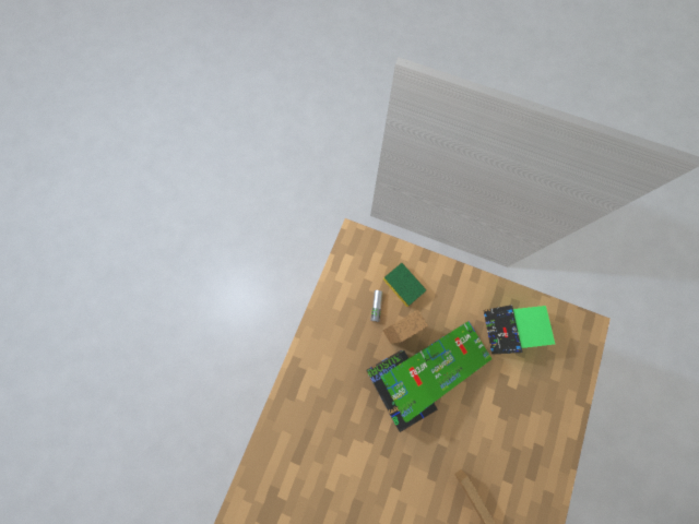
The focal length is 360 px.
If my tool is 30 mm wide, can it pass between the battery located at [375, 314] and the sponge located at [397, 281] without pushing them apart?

no

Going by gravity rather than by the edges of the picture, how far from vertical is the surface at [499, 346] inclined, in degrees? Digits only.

29

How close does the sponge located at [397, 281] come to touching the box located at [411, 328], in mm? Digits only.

28

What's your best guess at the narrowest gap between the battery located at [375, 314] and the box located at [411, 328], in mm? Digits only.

20

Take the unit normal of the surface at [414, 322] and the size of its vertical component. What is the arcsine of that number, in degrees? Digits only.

90

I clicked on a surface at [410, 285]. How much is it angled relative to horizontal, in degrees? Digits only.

0

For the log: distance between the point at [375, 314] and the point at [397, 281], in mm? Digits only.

92

